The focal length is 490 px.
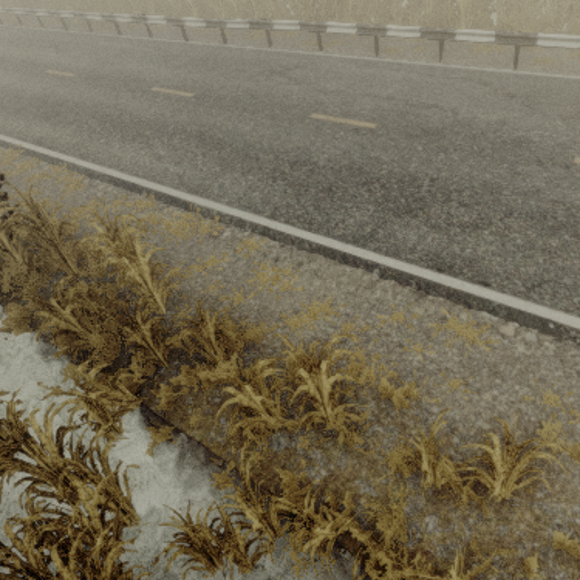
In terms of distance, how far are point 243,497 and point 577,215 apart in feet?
21.6

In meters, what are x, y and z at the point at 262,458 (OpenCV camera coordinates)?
(-0.33, 2.08, 6.35)

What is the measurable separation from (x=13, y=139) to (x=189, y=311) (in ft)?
32.1

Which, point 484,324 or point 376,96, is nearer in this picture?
point 484,324

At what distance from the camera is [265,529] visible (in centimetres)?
548

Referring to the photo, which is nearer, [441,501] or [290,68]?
[441,501]

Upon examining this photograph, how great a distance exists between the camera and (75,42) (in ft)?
65.4

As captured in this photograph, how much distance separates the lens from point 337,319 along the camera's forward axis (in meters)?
7.54

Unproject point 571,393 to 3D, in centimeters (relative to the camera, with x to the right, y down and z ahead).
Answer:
(343, 124, 597)

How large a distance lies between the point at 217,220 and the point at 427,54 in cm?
849

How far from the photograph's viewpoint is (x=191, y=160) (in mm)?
11348

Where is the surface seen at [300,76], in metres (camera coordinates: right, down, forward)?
(0.32, -6.00, 13.47)

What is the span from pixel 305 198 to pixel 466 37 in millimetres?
6725

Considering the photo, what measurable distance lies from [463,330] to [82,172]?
9874 millimetres

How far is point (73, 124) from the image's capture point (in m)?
14.0

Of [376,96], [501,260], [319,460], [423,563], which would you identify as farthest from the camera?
[376,96]

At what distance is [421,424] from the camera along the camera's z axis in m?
6.14

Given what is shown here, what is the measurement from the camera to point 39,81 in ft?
56.0

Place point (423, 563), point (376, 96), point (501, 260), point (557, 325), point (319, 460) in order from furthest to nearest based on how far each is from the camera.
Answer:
point (376, 96) > point (501, 260) > point (557, 325) > point (319, 460) > point (423, 563)

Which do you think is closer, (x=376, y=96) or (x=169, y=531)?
(x=169, y=531)

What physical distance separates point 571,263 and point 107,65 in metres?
16.2

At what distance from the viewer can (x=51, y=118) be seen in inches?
576

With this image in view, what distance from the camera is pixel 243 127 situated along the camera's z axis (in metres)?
11.9
